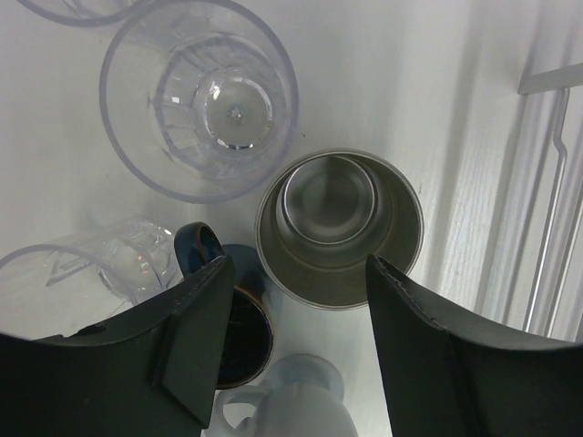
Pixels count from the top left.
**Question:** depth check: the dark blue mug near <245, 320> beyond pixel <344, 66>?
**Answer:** No.

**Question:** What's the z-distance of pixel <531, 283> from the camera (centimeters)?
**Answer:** 25.3 cm.

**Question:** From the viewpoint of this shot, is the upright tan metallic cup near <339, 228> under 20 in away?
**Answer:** Yes.

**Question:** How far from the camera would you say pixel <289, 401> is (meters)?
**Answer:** 0.217 m.

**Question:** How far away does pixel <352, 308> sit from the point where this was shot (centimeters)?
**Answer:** 17.6 cm.

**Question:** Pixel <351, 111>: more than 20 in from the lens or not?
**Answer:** No.

